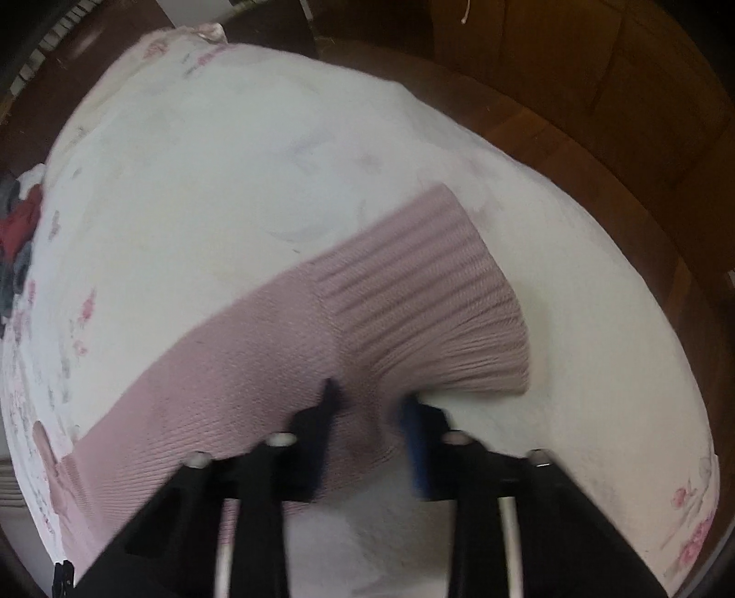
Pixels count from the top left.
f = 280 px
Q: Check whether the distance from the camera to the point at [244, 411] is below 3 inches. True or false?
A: false
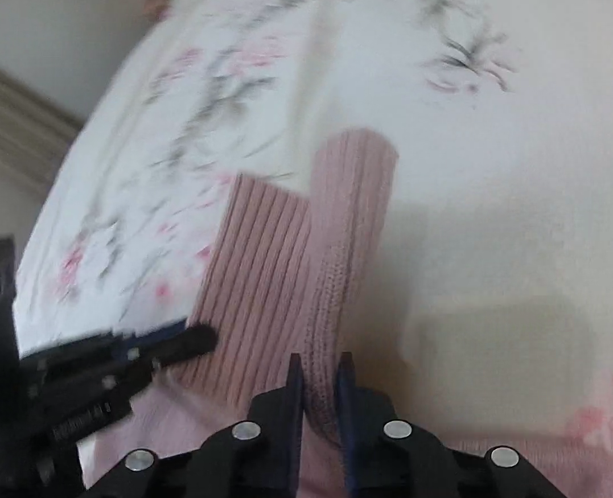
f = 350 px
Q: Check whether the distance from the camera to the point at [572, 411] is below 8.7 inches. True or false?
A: true
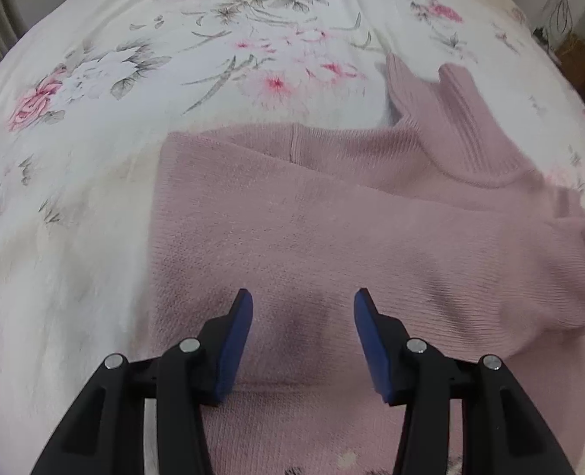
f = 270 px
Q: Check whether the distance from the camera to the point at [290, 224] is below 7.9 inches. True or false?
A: true
